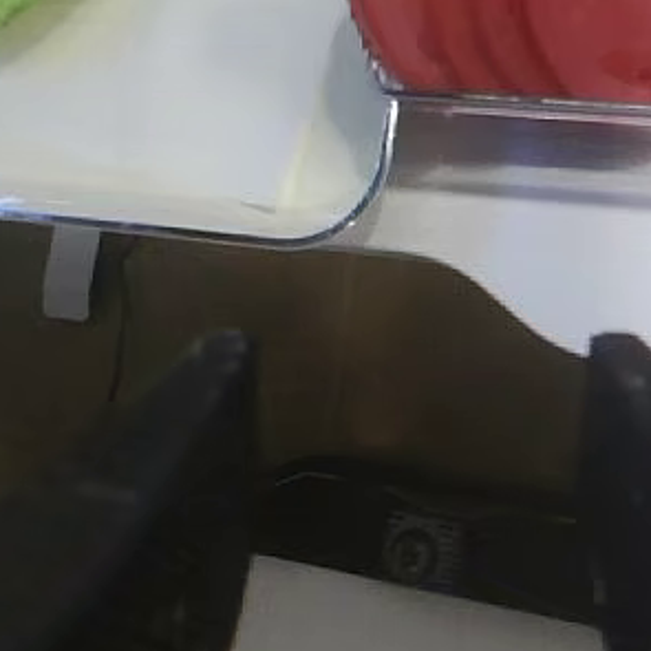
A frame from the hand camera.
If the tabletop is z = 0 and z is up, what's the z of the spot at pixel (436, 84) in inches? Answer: 1.7 inches
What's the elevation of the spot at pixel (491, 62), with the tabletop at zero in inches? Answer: 1.7 inches
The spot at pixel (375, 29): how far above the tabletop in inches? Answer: 2.5 inches
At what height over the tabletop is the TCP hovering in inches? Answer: 7.6 inches
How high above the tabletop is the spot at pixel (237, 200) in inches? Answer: 0.0 inches
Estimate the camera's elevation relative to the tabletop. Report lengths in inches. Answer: 12.3 inches
